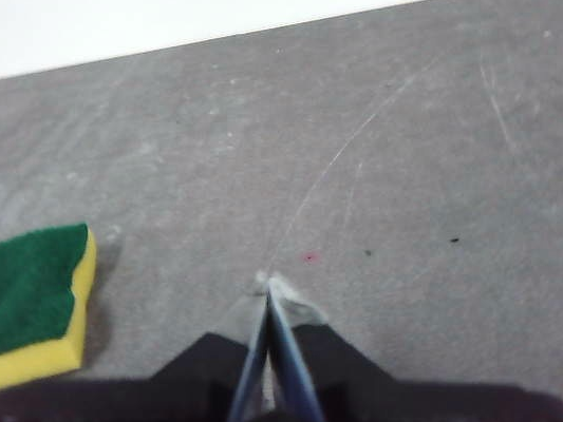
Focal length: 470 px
Operator: The sponge at 26,304 — depth? Use inches. Roughly is fine. Format: JSON
Robot: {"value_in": 11}
Operator: between pixel 210,19 and pixel 245,418 which is further from camera
Format: JSON
Robot: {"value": "pixel 210,19"}
Operator: Say the depth of pixel 100,249. Use inches. Roughly is fine. Format: JSON
Robot: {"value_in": 14}
